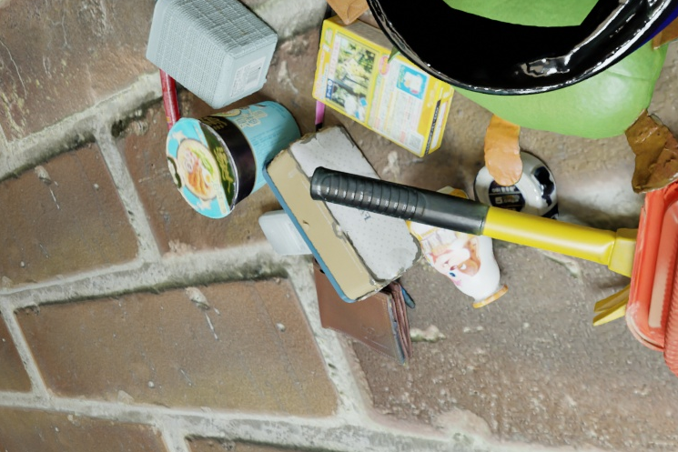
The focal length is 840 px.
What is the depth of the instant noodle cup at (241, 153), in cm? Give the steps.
Endpoints: (166, 137), (300, 137)
True span ≈ 14.5 cm
Span in pixels = 300 − 166 = 134 px
Distance from the camera = focal length × true span / span in pixels = 840 × 14.5 / 134 = 90.9 cm
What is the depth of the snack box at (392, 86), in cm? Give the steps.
Endpoints: (318, 49), (446, 119)
True span ≈ 13.8 cm
Span in pixels = √((446 − 318)² + (119 − 49)²) = 146 px
Distance from the camera = focal length × true span / span in pixels = 840 × 13.8 / 146 = 79.4 cm
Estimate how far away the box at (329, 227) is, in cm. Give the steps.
Endpoints: (295, 141), (388, 283)
True span ≈ 17.2 cm
Span in pixels = √((388 − 295)² + (283 − 141)²) = 170 px
Distance from the camera = focal length × true span / span in pixels = 840 × 17.2 / 170 = 85.0 cm
